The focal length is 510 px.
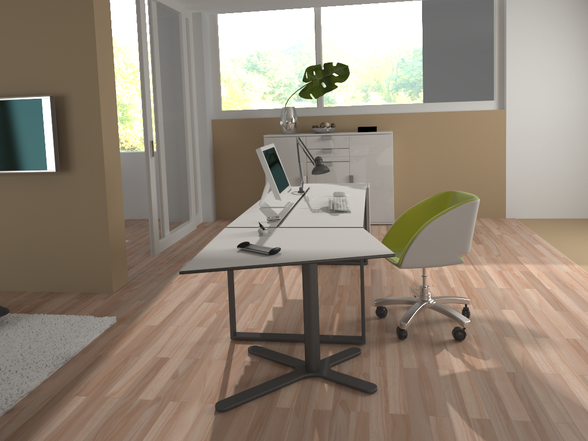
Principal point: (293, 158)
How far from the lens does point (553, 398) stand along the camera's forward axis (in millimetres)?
2322

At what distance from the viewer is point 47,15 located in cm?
380

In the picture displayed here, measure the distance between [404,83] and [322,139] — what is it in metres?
1.28

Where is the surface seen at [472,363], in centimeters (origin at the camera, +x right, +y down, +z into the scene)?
(94, 108, 266)

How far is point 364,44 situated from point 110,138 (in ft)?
11.5

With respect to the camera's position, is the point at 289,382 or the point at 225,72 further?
the point at 225,72

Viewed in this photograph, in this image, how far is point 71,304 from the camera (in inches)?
147

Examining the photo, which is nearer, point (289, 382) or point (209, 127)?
point (289, 382)

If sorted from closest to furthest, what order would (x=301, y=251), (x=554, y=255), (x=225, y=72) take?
1. (x=301, y=251)
2. (x=554, y=255)
3. (x=225, y=72)

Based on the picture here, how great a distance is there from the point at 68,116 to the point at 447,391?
3.18 m

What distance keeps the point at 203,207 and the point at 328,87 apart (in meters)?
2.19

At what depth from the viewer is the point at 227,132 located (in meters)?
6.51

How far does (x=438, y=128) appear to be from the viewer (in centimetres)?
610

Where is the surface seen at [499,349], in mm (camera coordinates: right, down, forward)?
(1141, 1064, 2800)

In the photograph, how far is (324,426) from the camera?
2169 mm

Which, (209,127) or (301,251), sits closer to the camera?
(301,251)

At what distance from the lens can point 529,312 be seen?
10.8 ft

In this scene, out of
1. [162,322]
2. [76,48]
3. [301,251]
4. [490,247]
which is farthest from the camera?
[490,247]

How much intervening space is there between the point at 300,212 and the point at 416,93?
343 cm

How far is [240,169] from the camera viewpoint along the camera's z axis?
6.53 metres

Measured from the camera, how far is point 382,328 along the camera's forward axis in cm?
313

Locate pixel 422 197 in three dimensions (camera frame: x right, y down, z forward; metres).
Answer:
(1.58, 0.48, 6.21)

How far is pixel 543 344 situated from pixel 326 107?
4.04 meters
